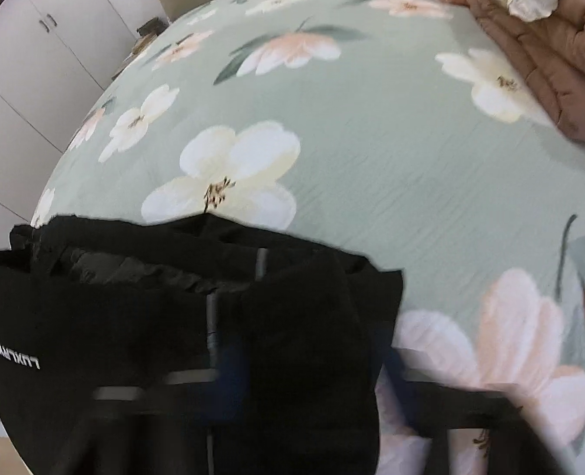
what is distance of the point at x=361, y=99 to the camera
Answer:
24.0 cm.
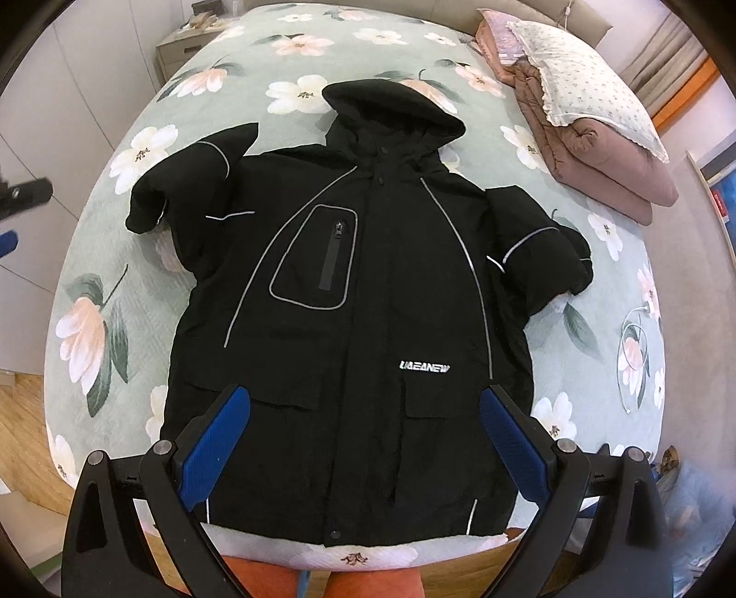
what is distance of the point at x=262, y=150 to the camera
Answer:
46.5 cm.
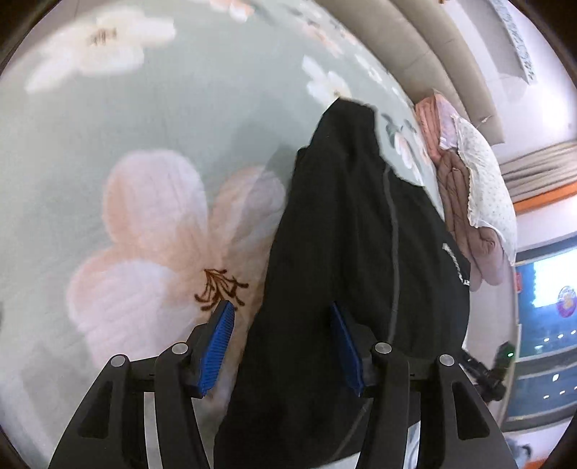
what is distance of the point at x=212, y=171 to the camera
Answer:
16.3 cm.
